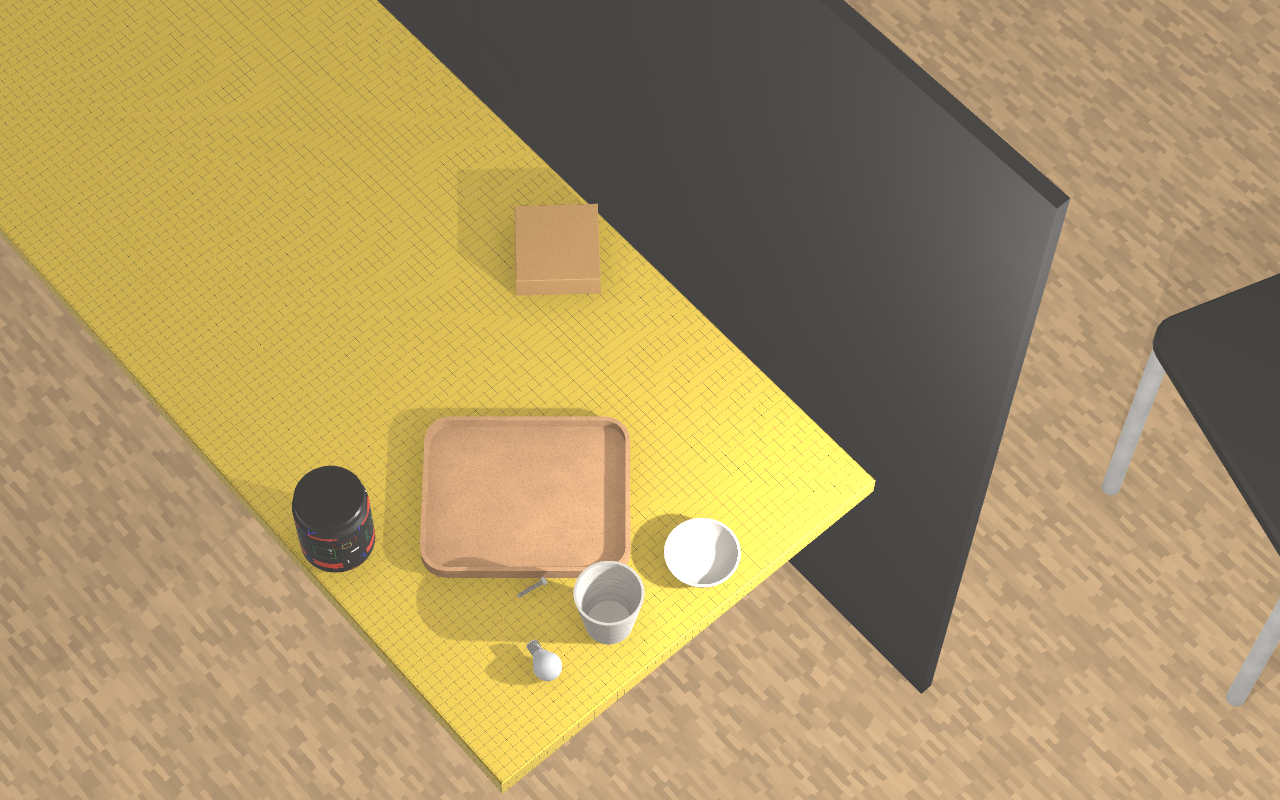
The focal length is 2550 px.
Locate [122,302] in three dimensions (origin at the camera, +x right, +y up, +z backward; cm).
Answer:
(-60.5, 11.4, -298.5)

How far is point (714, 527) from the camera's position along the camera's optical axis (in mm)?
2832

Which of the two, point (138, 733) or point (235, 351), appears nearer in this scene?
point (235, 351)

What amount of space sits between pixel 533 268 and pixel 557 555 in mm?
358

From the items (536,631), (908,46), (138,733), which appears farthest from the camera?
(908,46)

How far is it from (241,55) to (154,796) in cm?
114.4

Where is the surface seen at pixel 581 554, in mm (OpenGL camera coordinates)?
(-65, -171, -2830)

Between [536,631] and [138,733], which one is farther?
[138,733]

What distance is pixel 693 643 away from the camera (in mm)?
3803

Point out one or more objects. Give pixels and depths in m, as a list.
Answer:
- box (557,249): 2.987 m
- cup (609,600): 2.802 m

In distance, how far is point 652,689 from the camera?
3767 millimetres

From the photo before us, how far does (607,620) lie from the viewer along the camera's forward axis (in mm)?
2791

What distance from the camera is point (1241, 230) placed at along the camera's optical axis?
4.167 meters

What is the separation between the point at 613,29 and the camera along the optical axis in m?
3.211

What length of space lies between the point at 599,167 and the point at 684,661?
0.768m

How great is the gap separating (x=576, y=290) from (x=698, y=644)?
96.5 cm

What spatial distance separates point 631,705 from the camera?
3.755 meters

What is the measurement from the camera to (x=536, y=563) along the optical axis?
2824mm
